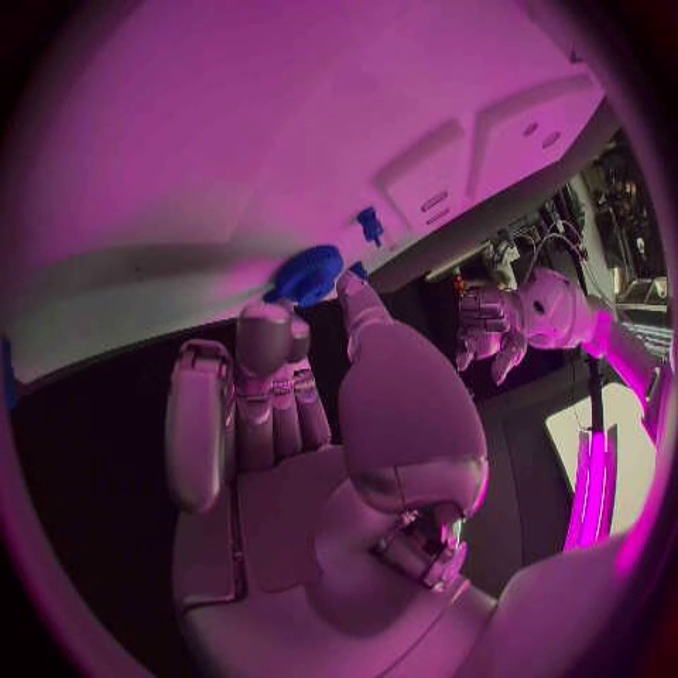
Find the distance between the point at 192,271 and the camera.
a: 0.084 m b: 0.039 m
a
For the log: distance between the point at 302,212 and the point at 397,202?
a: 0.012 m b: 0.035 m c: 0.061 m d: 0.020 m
c
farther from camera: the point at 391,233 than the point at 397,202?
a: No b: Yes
b
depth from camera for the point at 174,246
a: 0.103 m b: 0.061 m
b
